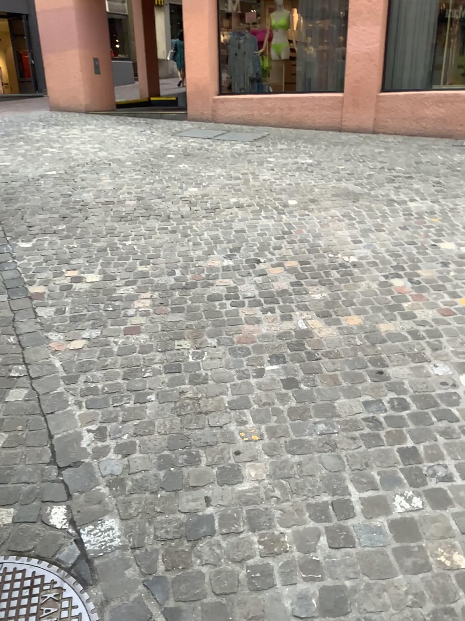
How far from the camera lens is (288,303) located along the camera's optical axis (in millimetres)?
3131

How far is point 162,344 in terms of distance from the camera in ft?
9.08

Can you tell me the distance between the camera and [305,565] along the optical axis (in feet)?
5.27

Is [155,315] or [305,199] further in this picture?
[305,199]

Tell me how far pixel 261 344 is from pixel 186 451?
0.84 m

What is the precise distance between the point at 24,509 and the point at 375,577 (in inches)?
47.2

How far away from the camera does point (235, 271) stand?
11.7ft

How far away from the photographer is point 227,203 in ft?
16.2

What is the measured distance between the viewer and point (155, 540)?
1.70 meters

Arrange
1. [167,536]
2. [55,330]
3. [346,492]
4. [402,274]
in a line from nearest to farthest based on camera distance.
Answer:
[167,536] → [346,492] → [55,330] → [402,274]

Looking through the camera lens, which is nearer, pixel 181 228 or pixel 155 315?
pixel 155 315

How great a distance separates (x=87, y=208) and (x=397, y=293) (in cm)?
306

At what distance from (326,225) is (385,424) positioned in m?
2.48

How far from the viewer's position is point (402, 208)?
15.2ft

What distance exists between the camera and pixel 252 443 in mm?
2082

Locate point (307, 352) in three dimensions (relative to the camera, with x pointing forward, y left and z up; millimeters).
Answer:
(2648, -392, -247)

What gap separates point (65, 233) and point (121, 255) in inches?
29.7

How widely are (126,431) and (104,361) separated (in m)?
0.57

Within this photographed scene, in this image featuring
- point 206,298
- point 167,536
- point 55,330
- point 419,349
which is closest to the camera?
point 167,536

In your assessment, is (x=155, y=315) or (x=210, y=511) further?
(x=155, y=315)

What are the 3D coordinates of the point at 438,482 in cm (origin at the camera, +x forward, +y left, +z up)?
(186, -75, -65)

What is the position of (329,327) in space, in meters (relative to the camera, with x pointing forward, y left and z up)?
(2.85, -0.54, -0.13)

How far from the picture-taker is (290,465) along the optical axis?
197 cm
